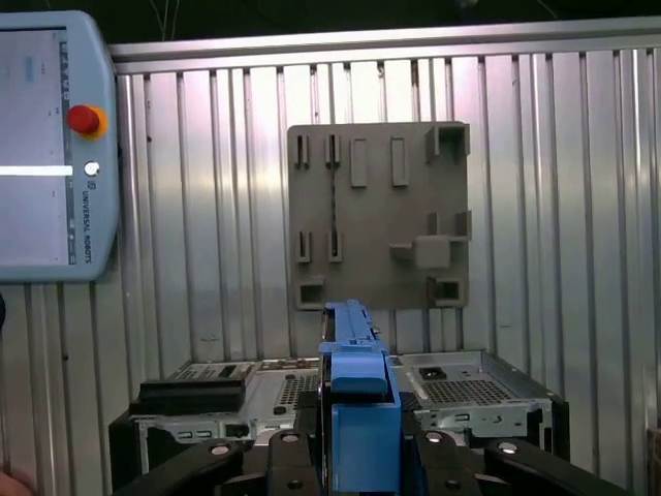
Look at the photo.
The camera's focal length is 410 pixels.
> In terms of distance to the camera, which is greater: pixel (184, 399) or pixel (95, 452)?
(A) pixel (95, 452) (B) pixel (184, 399)
A
> How far is pixel (286, 362) located from pixel (95, 452)?
(A) 9.3cm (B) 26.8cm (C) 45.4cm (D) 15.8cm
B
> the depth at pixel (567, 40)?
(A) 27.2cm (B) 47.8cm
B
> In the actual world, pixel (184, 399) is how far from pixel (567, 40)?
(A) 120.7cm (B) 56.6cm
B
> If I'm looking through this camera, how far away is pixel (324, 147)?
(A) 47.6cm (B) 25.4cm
A
> What's the camera depth reading for pixel (75, 400)?
(A) 49.5cm (B) 32.5cm
A
